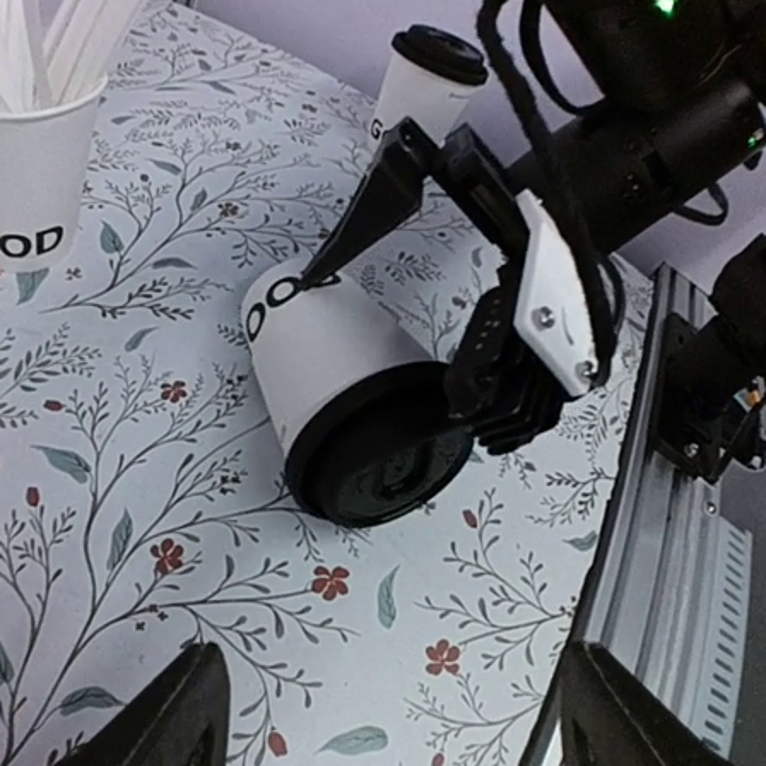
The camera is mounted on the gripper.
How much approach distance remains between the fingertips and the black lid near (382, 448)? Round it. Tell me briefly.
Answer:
The approach depth from the fingertips to the black lid near (382, 448) is about 12 centimetres.
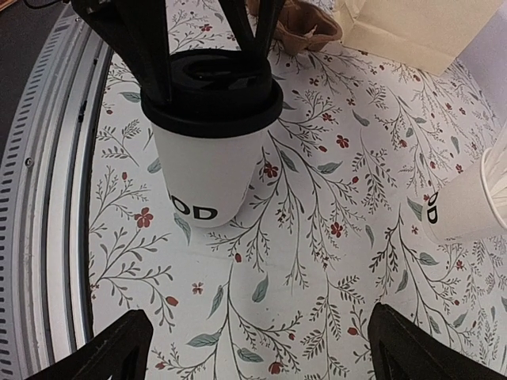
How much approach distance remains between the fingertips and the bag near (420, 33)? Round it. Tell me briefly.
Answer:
The approach depth from the fingertips to the bag near (420, 33) is about 33 centimetres.
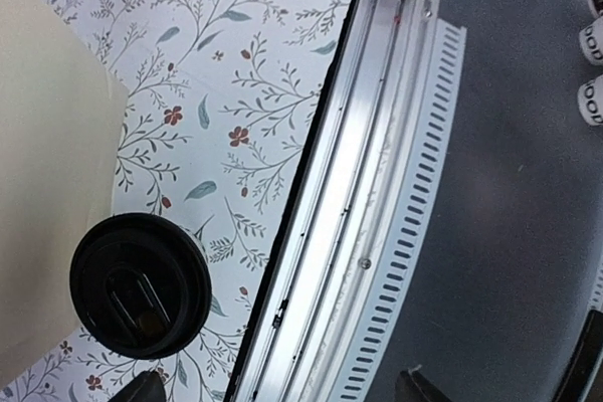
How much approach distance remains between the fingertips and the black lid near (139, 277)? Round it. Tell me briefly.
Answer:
The approach depth from the fingertips to the black lid near (139, 277) is about 8 centimetres.
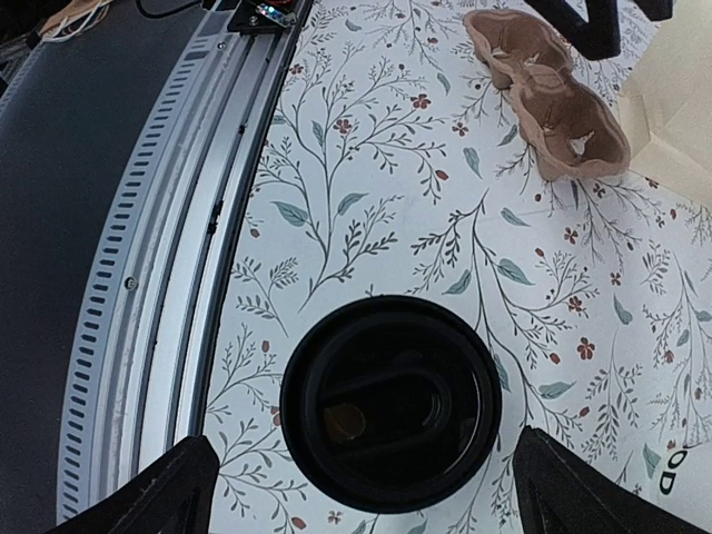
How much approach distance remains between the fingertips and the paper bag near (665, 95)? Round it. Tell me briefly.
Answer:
The approach depth from the fingertips to the paper bag near (665, 95) is about 21 centimetres.
